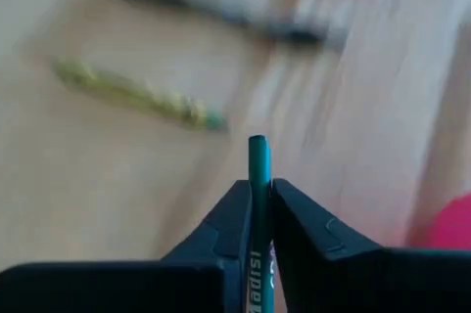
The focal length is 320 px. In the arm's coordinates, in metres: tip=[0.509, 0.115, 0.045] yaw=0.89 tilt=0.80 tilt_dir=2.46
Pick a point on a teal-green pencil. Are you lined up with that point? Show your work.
Teal-green pencil: at (259, 191)
Where the gripper would land, going straight down: (258, 193)
Error right in the image ≈ -0.002 m
Error up in the image ≈ -0.003 m
Image right, in the arm's axes = (cos(yaw), sin(yaw)) = (cos(0.89), sin(0.89)) = (0.629, 0.777)
Image up, in the arm's axes = (-sin(yaw), cos(yaw)) = (-0.777, 0.629)
Move = error right × image right + error up × image up = -0.002 × (0.629, 0.777) + (-0.003) × (-0.777, 0.629) = (0.001, -0.003) m
Goal = tip + move = (0.509, 0.115) + (0.001, -0.003) = (0.510, 0.112) m
Distance to move = √(0.001² + (-0.003)²) = 0.003 m
Lined up (within 0.02 m)? 0.003 < 0.02, so yes
